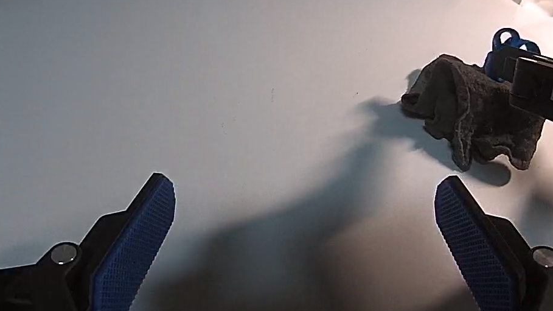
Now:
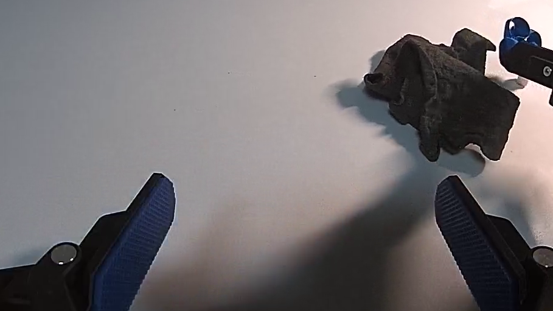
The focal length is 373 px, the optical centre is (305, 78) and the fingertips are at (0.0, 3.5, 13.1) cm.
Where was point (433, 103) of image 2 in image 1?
[466, 117]
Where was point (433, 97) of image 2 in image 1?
[466, 112]
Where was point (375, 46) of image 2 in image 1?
[405, 63]
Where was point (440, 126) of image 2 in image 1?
[472, 139]
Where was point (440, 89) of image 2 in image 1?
[472, 103]
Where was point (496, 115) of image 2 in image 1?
[525, 129]
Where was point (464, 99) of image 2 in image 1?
[495, 112]
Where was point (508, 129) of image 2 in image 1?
[536, 141]
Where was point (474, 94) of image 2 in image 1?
[504, 108]
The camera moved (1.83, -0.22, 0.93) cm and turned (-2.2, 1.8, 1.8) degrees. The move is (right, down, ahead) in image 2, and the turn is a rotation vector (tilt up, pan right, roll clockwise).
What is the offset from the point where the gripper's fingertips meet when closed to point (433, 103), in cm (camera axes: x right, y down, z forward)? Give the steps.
Match in image 1: (466, 117)
Lens distortion: too large to triangulate
Estimated depth ~ 20.3 cm
Right of the camera ~ 7.3 cm
Down from the camera ~ 1.4 cm
From the fingertips = (right, down, depth) - fingertips = (7.3, 1.4, 20.3) - (0.0, 3.5, 13.1) = (7.3, -2.1, 7.2) cm
Would the fingertips close on that exact spot? no
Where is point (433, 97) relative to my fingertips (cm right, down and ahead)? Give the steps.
Match in image 1: (466, 112)
Lens distortion: too large to triangulate
Estimated depth ~ 20.0 cm
Right of the camera ~ 7.1 cm
Down from the camera ~ 1.0 cm
From the fingertips = (right, down, depth) - fingertips = (7.1, 1.0, 20.0) - (0.0, 3.5, 13.1) = (7.1, -2.5, 6.9) cm
Would the fingertips close on that exact spot? no
